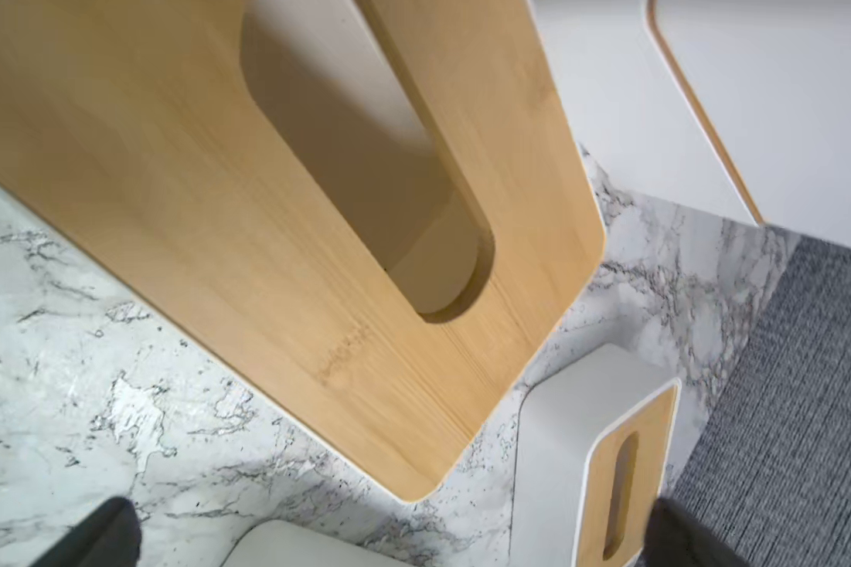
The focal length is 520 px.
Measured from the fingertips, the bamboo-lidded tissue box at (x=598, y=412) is 12.6 inches away.
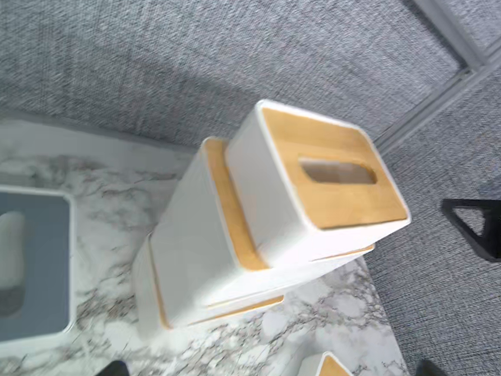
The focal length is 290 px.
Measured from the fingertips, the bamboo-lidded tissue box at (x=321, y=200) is 5.9 inches away.
